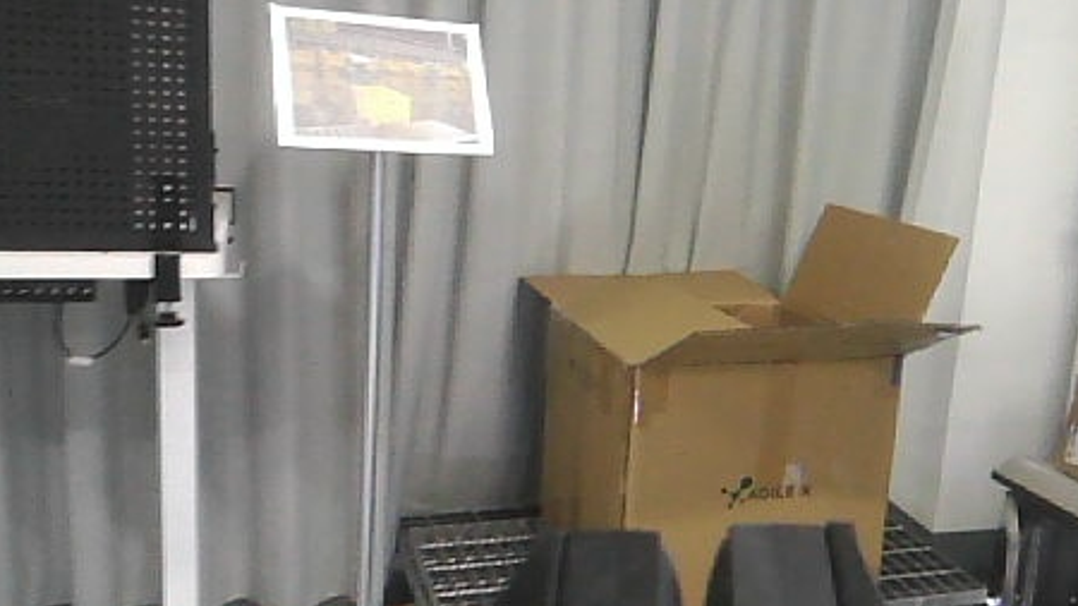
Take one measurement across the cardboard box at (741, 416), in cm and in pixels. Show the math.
Real size ≈ 69.4 cm
Edges: (540, 465), (901, 378)
Size in pixels = √((901 - 540)² + (465 - 378)²) = 371 px
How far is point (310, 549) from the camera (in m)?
2.221
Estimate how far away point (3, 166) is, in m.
1.329
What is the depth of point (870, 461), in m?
1.991
